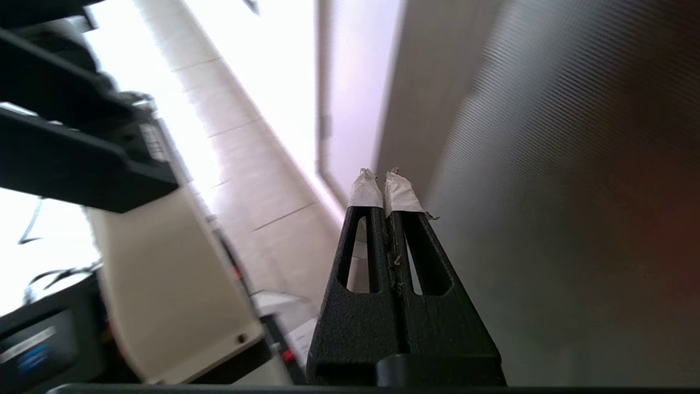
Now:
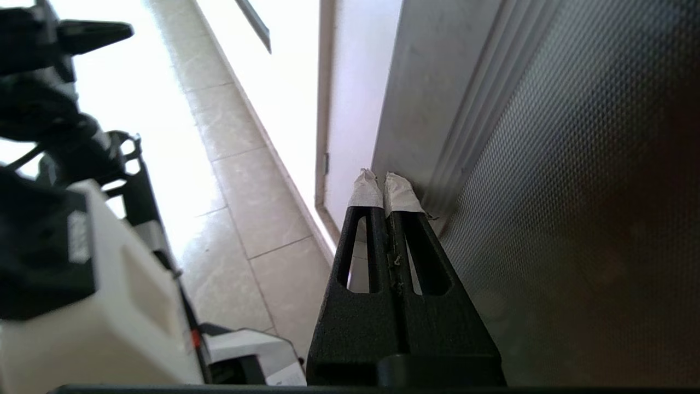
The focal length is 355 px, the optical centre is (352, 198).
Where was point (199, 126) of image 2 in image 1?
[192, 103]
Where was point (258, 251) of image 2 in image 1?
[264, 221]
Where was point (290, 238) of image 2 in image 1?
[293, 207]
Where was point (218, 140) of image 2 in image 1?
[211, 117]
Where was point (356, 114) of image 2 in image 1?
[357, 70]
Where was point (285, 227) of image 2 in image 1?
[287, 197]
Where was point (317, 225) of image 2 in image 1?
[319, 192]
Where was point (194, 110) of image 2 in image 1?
[185, 88]
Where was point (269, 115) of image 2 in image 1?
[261, 87]
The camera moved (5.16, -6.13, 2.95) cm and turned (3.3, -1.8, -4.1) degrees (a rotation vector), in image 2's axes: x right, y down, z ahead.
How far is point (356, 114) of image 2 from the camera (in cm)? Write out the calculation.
Match in image 1: (357, 70)
Lens distortion: small
Corrected for the turn = (357, 70) rotated by (-3.3, 1.8, 4.1) degrees = (376, 94)
Parallax in x = 376 − 356 = 20 px
Pixels from centre = 376 − 352 = 24 px
Depth = (focal length × move right − pixels from centre × move ahead) ÷ parallax = (355 × 5.16 − 24 × 2.95) ÷ 20 = (1831.8 − 70.8) ÷ 20 = 1761 ÷ 20 = 88.0 cm
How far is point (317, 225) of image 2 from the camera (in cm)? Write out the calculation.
Match in image 1: (319, 192)
Lens distortion: small
Corrected for the turn = (319, 192) rotated by (-3.3, 1.8, 4.1) degrees = (330, 210)
Parallax in y = 210 − 225 = -15 px
Pixels from centre = 210 − 198 = 12 px
Depth = (focal length × move down − pixels from centre × move ahead) ÷ parallax = (355 × (-6.13) − 12 × 2.95) ÷ (-15) = (-2176.15 − 35.4) ÷ (-15) = -2211.55 ÷ (-15) = 147.4 cm
